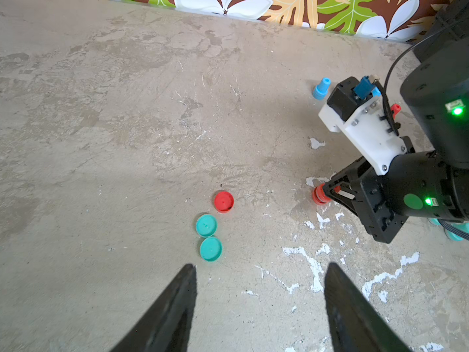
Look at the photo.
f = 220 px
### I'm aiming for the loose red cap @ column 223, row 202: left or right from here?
left

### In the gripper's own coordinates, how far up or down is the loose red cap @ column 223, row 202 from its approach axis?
down 10.4 cm

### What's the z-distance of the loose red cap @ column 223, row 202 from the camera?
~29.8 cm

